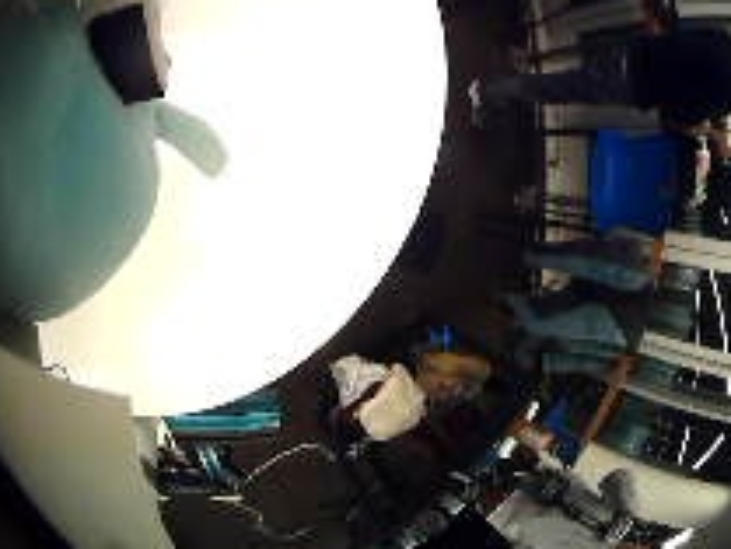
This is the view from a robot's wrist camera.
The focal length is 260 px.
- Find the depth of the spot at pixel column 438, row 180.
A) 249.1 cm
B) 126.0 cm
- B
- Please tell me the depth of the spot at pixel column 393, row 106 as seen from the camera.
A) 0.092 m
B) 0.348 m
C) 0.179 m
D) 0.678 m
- B
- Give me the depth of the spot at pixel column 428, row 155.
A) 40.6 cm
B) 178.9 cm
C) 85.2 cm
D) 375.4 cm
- A
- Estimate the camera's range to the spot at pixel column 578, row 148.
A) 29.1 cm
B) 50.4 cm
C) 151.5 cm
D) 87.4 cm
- C
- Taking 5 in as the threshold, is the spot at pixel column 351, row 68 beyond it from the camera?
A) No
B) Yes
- B
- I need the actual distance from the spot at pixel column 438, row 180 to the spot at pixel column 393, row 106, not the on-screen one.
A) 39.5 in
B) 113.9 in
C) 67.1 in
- A
